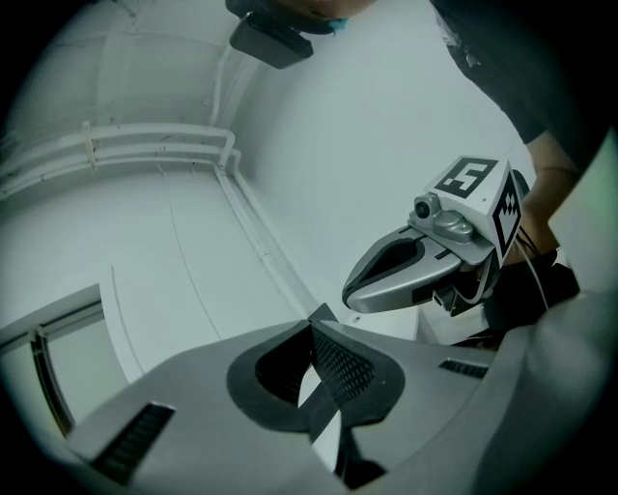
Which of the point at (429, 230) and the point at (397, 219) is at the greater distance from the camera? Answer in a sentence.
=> Comparing how far the point at (429, 230) and the point at (397, 219) are from the camera, the farther is the point at (397, 219).
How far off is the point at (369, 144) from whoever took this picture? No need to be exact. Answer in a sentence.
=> In camera coordinates, the point at (369, 144) has a depth of 74 centimetres.
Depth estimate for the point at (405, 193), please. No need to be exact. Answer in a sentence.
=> The distance between the lens and the point at (405, 193) is 71 centimetres.
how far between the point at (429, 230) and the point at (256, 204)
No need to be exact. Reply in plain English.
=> Straight-line distance, the point at (429, 230) to the point at (256, 204): 135 centimetres.
